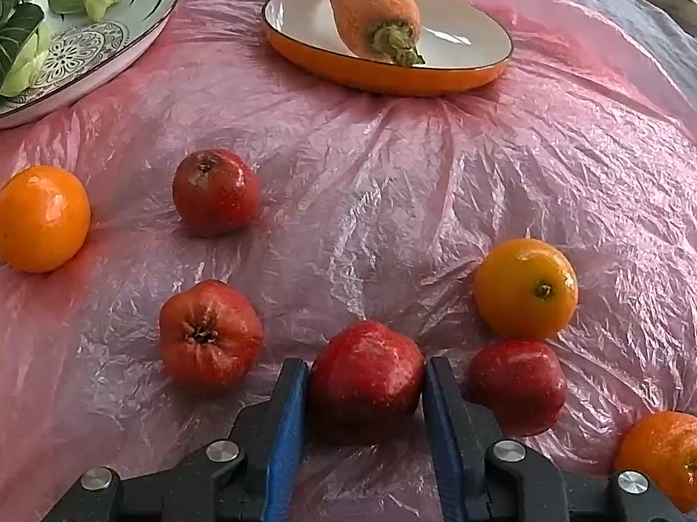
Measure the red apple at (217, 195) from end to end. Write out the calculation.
Physical span ≈ 3.0 cm
Edge pixels: (207, 149), (225, 233)
Span in the image = sqrt((225 - 207)^2 + (233 - 149)^2) = 86 px
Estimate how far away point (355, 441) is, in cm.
11.2
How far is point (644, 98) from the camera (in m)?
0.275
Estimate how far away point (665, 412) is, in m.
0.120
